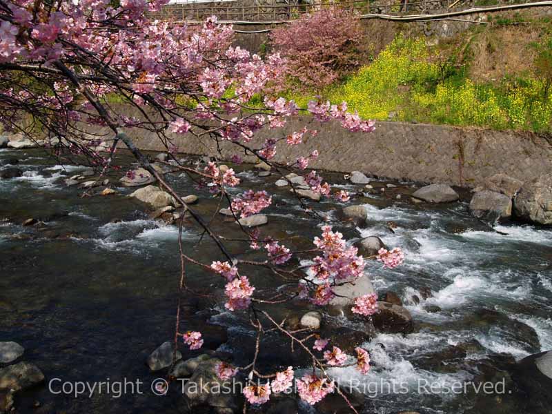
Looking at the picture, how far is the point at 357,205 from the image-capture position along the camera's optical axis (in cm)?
1164

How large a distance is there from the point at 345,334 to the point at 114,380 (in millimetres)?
3018

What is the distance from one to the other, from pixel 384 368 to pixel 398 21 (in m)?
21.1

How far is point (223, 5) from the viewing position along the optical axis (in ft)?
110

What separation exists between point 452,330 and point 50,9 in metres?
6.06

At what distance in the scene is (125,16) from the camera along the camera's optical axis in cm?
401

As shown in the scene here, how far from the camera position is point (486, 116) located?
47.9ft

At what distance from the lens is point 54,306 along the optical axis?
656cm

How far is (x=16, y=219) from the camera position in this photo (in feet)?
34.1

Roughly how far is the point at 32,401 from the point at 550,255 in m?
9.46

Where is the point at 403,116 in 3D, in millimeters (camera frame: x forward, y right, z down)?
(16453, 4868, -3451)

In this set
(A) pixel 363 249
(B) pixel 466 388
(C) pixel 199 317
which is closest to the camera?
(B) pixel 466 388

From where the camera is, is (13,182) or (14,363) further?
(13,182)

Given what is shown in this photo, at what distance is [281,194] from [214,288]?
6.54 meters

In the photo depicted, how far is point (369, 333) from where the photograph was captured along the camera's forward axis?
6000 millimetres

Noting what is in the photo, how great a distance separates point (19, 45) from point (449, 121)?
49.9 feet

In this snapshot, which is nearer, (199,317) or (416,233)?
(199,317)

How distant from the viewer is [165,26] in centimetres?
485

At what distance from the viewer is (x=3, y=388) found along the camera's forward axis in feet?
15.2

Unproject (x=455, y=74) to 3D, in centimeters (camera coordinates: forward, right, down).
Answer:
(1770, 736, -544)

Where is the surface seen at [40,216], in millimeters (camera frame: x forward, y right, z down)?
(10609, -5779, 228)

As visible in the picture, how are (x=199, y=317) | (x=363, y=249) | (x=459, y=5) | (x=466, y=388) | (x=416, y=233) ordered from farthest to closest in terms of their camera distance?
(x=459, y=5)
(x=416, y=233)
(x=363, y=249)
(x=199, y=317)
(x=466, y=388)
